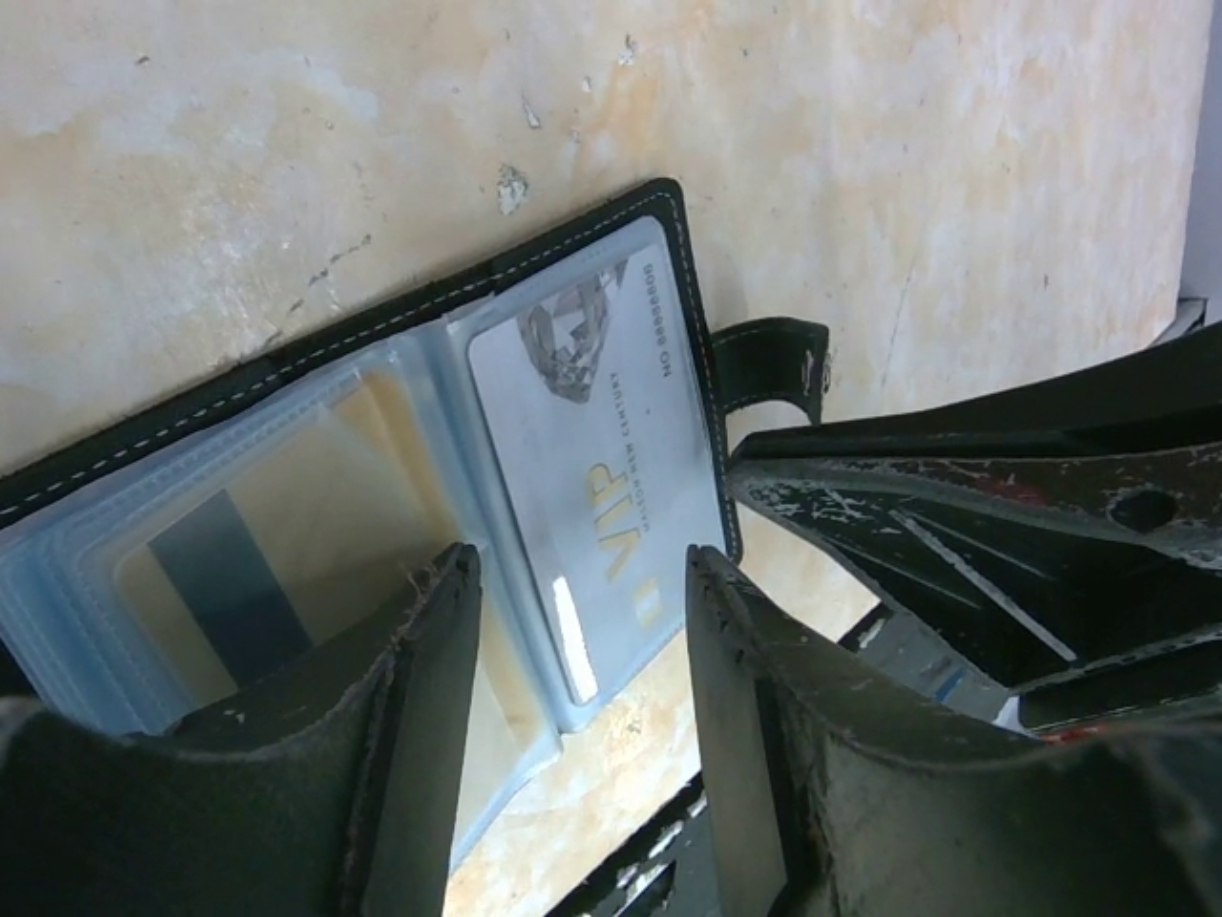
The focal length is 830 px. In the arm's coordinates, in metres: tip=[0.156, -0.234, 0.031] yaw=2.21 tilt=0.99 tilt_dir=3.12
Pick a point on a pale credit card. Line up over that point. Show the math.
Pale credit card: at (585, 363)
Spot straight below the gripper: (531, 551)
Offset right in the picture ≈ 0.013 m
Offset up in the picture ≈ 0.036 m
Picture right, in the arm's axes = (cos(yaw), sin(yaw)) = (cos(2.21), sin(2.21)) = (-0.597, 0.803)
Picture up, in the arm's axes = (-sin(yaw), cos(yaw)) = (-0.803, -0.597)
Move = offset right × picture right + offset up × picture up = 0.013 × (-0.597, 0.803) + 0.036 × (-0.803, -0.597) = (-0.037, -0.011) m
New position = tip + move = (0.156, -0.234) + (-0.037, -0.011) = (0.119, -0.245) m
Distance to move = √((-0.037)² + (-0.011)²) = 0.039 m
Lined up before the move (within 0.02 m)? 0.039 ≥ 0.02, so no
